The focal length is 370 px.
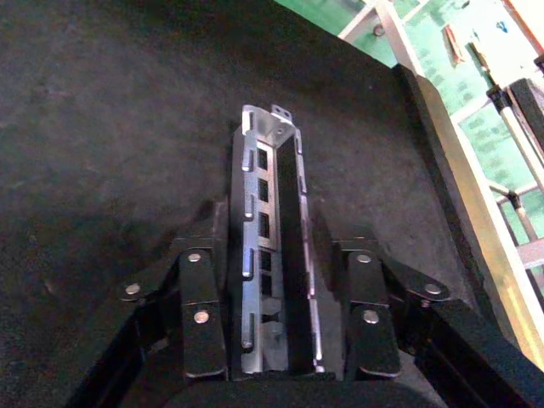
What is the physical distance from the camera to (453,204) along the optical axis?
1.012 feet

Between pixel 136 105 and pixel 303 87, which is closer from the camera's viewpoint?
pixel 136 105

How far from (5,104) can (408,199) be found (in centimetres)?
25.1

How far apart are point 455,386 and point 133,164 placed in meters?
0.131

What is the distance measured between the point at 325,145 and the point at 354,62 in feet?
0.401

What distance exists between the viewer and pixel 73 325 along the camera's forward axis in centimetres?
11.2

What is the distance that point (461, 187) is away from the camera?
334 mm

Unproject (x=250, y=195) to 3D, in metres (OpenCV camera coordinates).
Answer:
(-0.010, -0.004, 0.161)

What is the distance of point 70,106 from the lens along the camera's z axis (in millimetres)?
140

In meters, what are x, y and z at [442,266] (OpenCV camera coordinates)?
(0.121, 0.045, 0.270)

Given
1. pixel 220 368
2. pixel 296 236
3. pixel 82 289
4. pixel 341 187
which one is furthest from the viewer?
pixel 341 187

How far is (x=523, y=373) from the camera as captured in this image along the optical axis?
0.081 metres

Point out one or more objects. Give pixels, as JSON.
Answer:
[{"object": "narrow silver-grey metal channel bracket", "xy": [274, 235]}]

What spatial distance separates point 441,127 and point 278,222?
26.8cm

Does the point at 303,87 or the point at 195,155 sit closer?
the point at 195,155

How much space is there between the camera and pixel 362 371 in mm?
83

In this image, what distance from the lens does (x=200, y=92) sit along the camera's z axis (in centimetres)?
18.7

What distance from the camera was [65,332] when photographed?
0.110 meters
